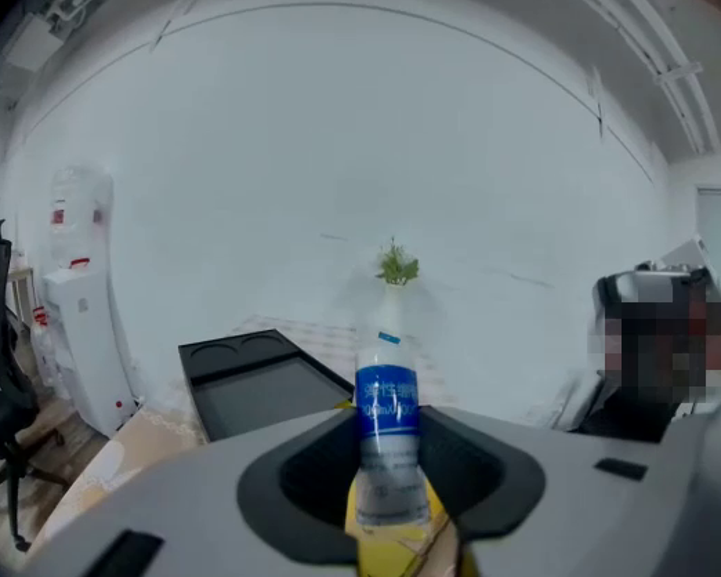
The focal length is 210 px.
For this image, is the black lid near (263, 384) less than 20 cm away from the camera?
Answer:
no
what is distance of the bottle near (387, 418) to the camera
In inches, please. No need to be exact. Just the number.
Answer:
4
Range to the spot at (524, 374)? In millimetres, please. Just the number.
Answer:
822
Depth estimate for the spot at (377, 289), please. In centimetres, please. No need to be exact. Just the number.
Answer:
73
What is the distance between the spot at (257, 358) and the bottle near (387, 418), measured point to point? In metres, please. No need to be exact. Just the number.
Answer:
0.32
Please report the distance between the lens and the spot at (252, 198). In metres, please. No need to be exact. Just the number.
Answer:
0.67
